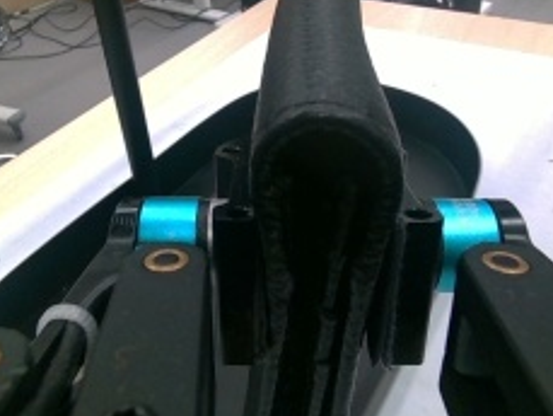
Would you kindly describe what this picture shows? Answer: A black gripper with shiny blue parts holds a folded, soft-looking black item between its jaws, with a dark rounded tray on a white-covered table behind it and cables on the floor beyond.
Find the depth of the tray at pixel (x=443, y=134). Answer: Looking through the camera, the tray at pixel (x=443, y=134) is about 30.3 centimeters away.
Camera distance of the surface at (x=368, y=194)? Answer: The surface at (x=368, y=194) sits 7.0 centimeters from the camera.
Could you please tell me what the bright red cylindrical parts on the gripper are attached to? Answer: The bright cylindrical parts on the gripper are actually turquoise blue rather than red, and they sit beside the black jaws.
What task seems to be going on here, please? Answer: The gripper seems to be holding a folded black item, perhaps to pick it up or put it down.
